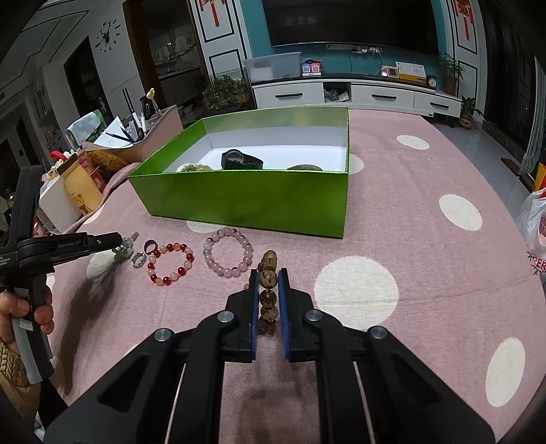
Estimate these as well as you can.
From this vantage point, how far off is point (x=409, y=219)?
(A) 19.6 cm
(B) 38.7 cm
A

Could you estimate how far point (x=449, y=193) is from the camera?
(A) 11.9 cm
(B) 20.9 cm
B

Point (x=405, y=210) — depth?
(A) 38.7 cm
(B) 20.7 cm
B

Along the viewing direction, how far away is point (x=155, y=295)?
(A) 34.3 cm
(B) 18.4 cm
B

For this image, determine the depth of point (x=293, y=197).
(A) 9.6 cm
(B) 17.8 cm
B

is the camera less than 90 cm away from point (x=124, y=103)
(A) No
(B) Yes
A

